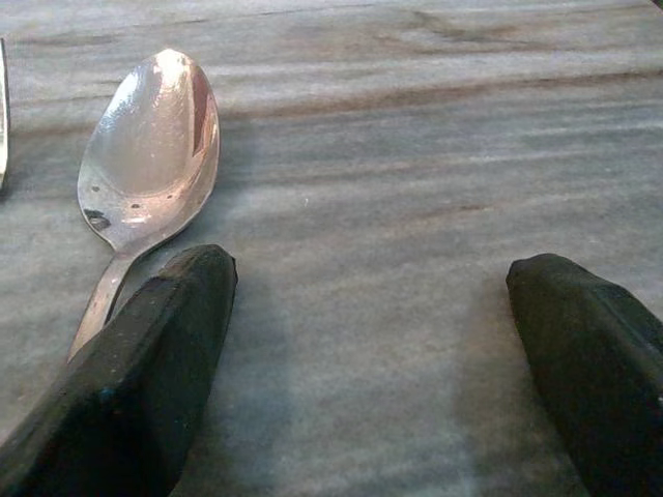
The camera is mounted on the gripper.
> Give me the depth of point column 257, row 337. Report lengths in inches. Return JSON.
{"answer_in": 3.7}
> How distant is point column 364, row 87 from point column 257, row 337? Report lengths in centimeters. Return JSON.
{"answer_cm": 10.9}
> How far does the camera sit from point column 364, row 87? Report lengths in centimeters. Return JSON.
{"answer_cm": 16.0}
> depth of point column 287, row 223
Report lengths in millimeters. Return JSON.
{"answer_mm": 116}
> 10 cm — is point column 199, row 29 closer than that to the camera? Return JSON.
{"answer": false}
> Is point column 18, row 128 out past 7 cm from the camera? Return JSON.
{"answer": true}
